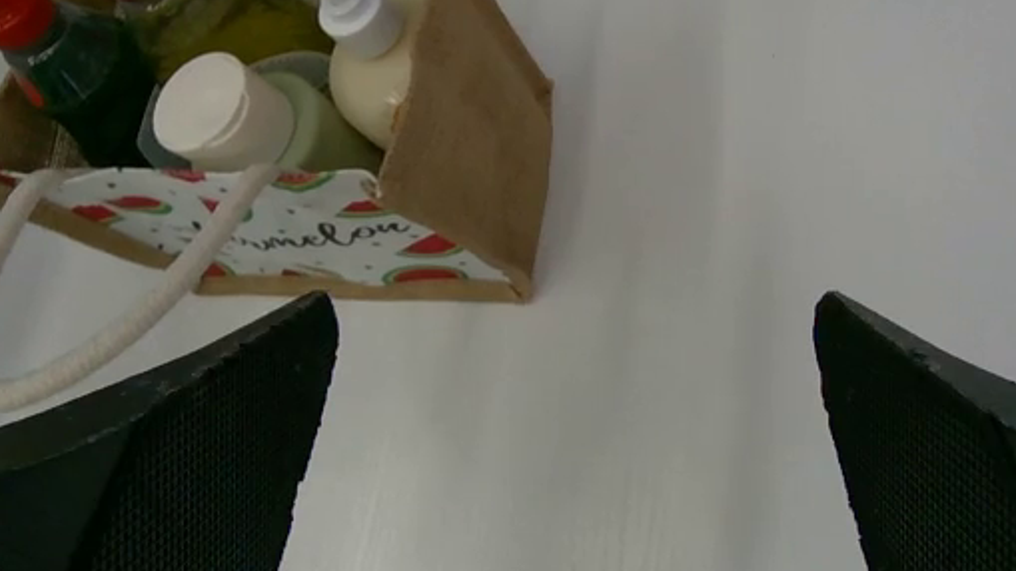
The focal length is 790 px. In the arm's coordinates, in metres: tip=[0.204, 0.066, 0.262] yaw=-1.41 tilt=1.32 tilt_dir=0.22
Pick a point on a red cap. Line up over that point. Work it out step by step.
Red cap: at (12, 14)
Going straight down, the gripper lands at: (707, 457)
Error right in the picture ≈ -0.256 m
Error up in the picture ≈ 0.160 m
Picture right, in the arm's axes = (cos(yaw), sin(yaw)) = (cos(-1.41), sin(-1.41)) = (0.160, -0.987)
Picture up, in the arm's axes = (-sin(yaw), cos(yaw)) = (0.987, 0.160)
Move = error right × picture right + error up × picture up = -0.256 × (0.160, -0.987) + 0.160 × (0.987, 0.160) = (0.117, 0.278) m
Target = tip + move = (0.204, 0.066) + (0.117, 0.278) = (0.321, 0.344) m
Length of the move = √(0.117² + 0.278²) = 0.302 m
Lined up to begin with (within 0.02 m)? 0.302 ≥ 0.02, so no
